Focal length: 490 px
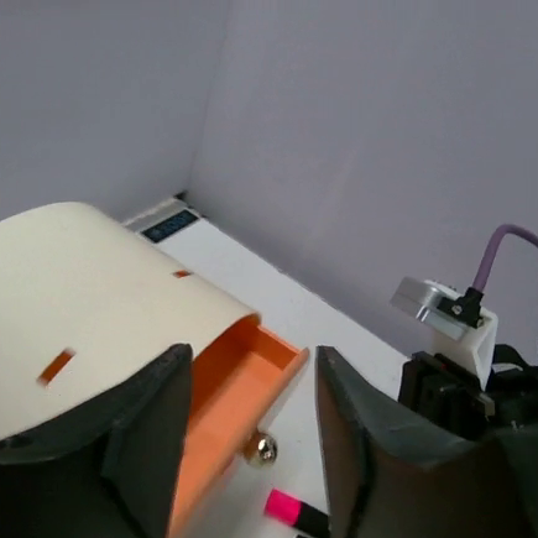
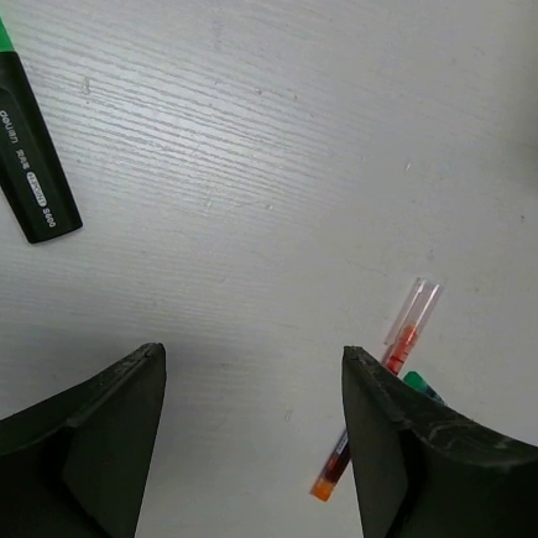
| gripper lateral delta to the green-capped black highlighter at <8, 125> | Left 0.099 m. |
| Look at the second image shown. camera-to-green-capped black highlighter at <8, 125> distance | 0.191 m. |
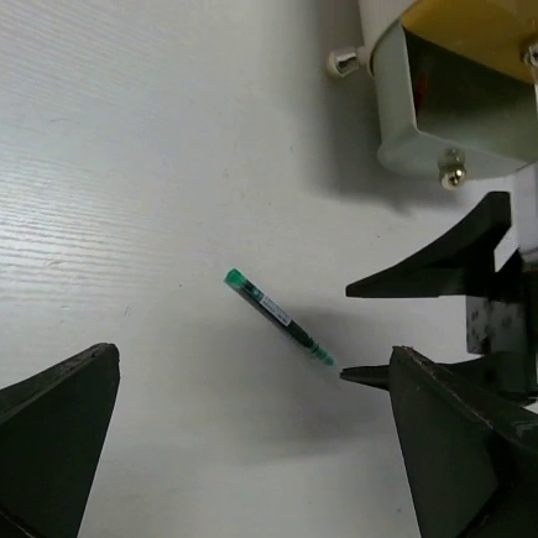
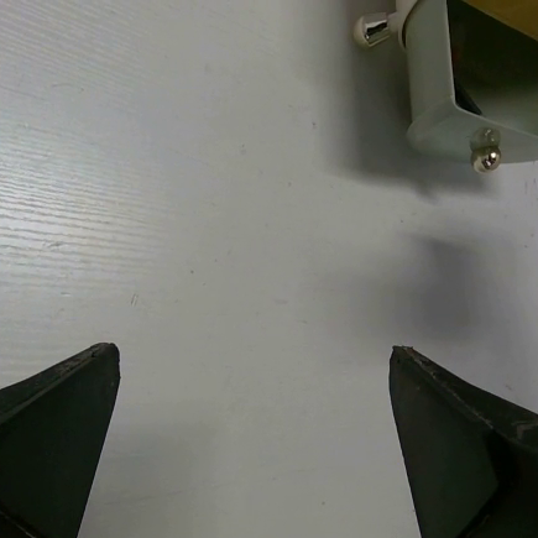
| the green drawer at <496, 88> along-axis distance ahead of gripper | 0.352 m. |
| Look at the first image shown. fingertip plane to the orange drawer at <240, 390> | 0.102 m. |
